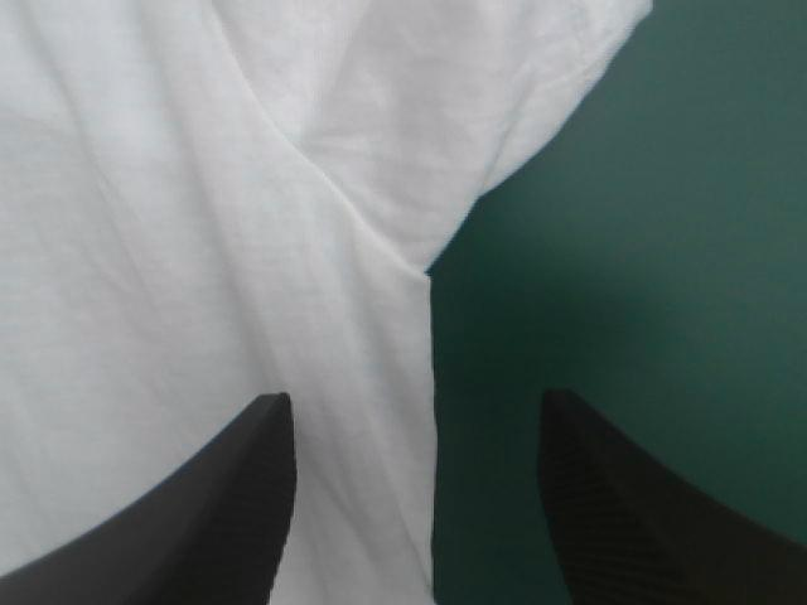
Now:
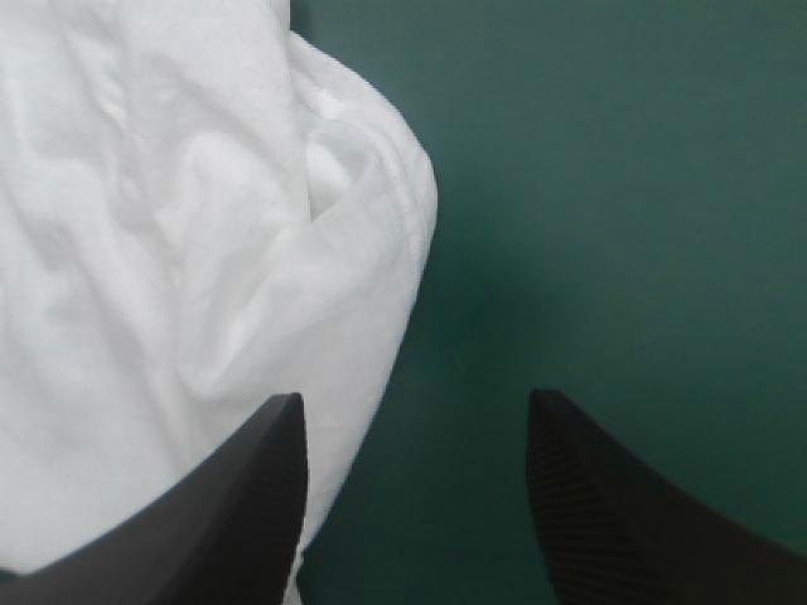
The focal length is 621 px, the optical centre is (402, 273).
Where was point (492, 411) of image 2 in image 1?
out of view
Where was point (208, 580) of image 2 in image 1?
on the gripper
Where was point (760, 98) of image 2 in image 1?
out of view
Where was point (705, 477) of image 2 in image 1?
out of view
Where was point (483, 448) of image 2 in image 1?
out of view
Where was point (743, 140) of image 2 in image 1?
out of view
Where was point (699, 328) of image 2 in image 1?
out of view
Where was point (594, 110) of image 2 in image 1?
out of view
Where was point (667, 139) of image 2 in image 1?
out of view
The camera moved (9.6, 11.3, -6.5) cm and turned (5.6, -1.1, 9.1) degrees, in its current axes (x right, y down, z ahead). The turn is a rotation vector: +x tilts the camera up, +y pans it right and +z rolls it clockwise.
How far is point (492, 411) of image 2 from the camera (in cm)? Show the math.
In image 1: out of view, so can't triangulate
Depth by eye ≈ 21.9 cm
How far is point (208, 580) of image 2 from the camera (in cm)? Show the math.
In image 1: it moves with the camera, so can't triangulate
Depth by eye ≈ 6.9 cm
